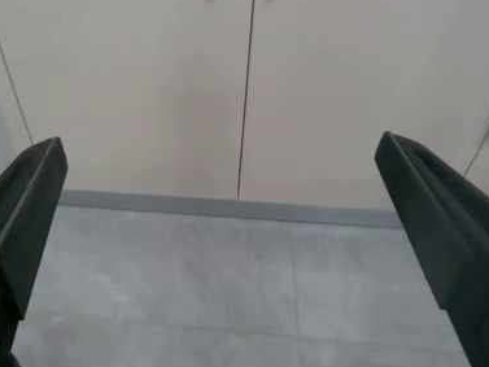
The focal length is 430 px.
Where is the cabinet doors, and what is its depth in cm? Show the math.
Position in the image: (130, 47)
Endpoints: (9, 64), (247, 64)
Size in the image = 247 − 9 = 238 px
Actual size ≈ 38.7 cm
Distance = focal length × actual size / size in the image = 430 × 38.7 / 238 = 69.9 cm
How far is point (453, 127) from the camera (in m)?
0.71
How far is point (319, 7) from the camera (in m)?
0.60
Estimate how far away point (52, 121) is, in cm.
77.8
